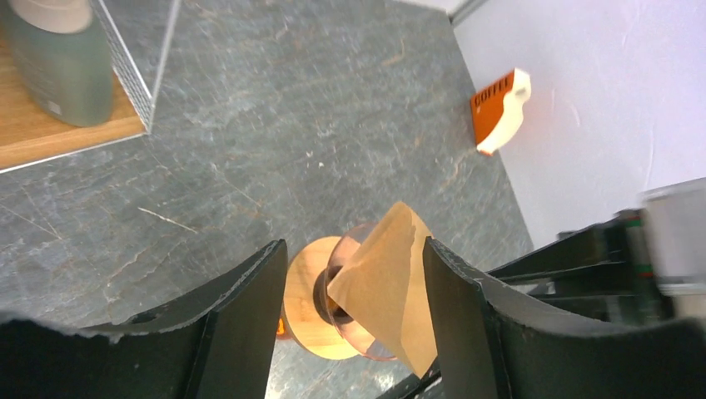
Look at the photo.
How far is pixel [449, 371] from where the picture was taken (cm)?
10.8 centimeters.
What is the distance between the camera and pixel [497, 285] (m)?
0.091 meters.
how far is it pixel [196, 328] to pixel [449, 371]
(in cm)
7.7 centimeters.
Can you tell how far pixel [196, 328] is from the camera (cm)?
6.6 centimeters.
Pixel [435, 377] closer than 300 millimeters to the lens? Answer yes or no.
No.
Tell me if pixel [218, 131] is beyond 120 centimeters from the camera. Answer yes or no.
No.
